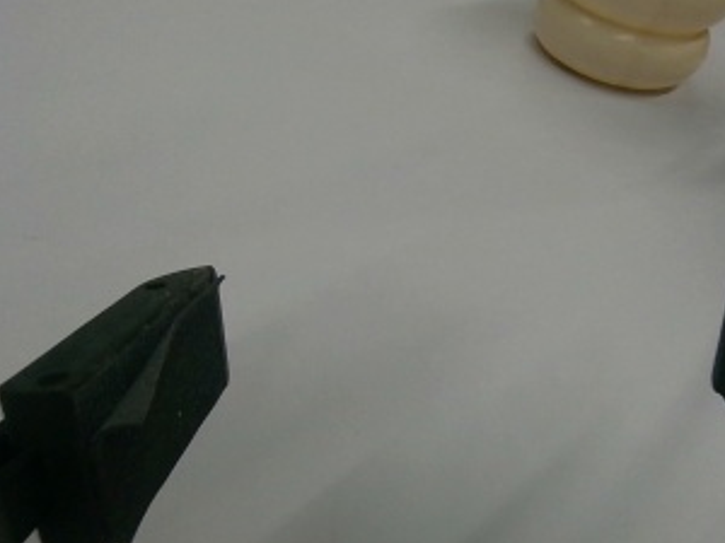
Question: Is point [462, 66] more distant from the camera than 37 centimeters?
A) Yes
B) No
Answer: B)

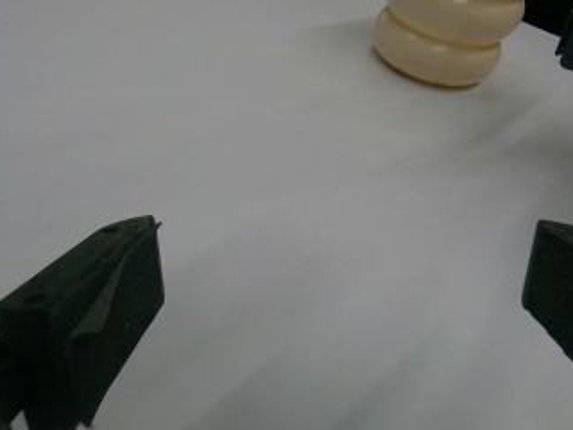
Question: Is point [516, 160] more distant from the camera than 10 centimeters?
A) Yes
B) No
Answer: A)

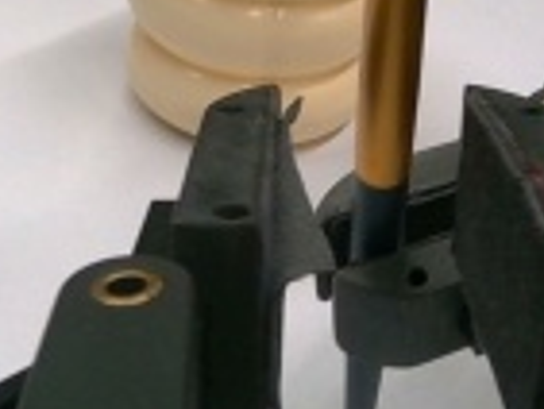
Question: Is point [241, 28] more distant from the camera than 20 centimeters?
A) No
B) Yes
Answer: B)

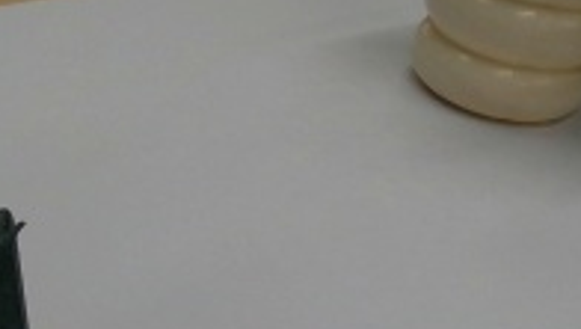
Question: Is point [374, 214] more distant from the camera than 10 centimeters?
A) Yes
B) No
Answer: A)

